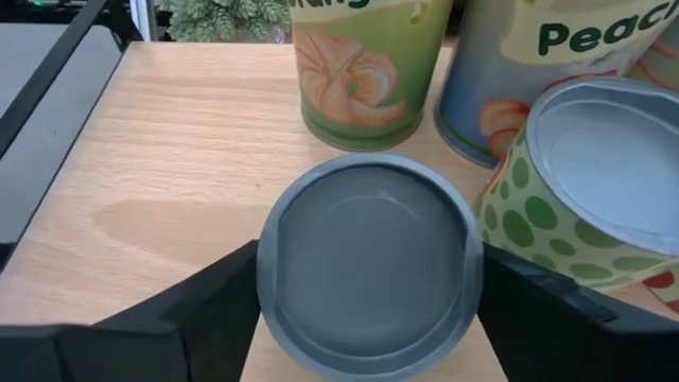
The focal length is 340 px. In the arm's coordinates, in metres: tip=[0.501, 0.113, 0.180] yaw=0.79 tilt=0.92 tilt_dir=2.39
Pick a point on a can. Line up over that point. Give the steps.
Can: at (538, 44)
Going straight down, the gripper lands at: (370, 252)
Gap right in the image ≈ 0.058 m
Gap up in the image ≈ 0.061 m
Image right, in the arm's axes = (cos(yaw), sin(yaw)) = (cos(0.79), sin(0.79)) = (0.704, 0.710)
Image up, in the arm's axes = (-sin(yaw), cos(yaw)) = (-0.710, 0.704)
Move = gap right * image right + gap up * image up = 0.058 * (0.704, 0.710) + 0.061 * (-0.710, 0.704) = (-0.002, 0.084) m
New position = tip + move = (0.501, 0.113) + (-0.002, 0.084) = (0.499, 0.197) m
Length of the move = sqrt((-0.002)^2 + 0.084^2) = 0.084 m
Lined up before the move (within 0.02 m)? 0.084 >= 0.02, so no
